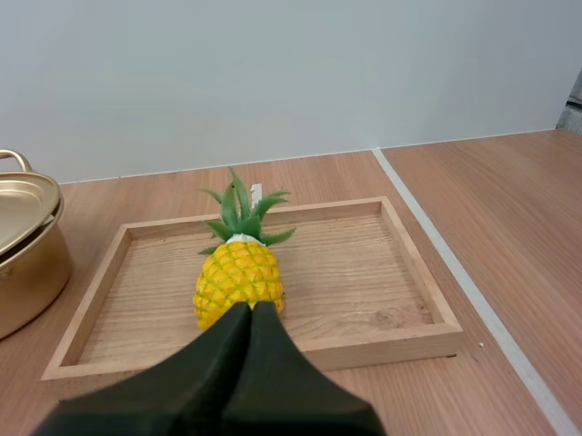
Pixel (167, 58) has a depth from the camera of 39 cm.
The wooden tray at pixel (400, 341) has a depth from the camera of 22 cm.
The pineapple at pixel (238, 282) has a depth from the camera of 21 cm.
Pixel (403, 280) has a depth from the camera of 28 cm.
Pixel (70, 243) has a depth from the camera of 36 cm.
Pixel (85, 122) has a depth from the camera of 42 cm.
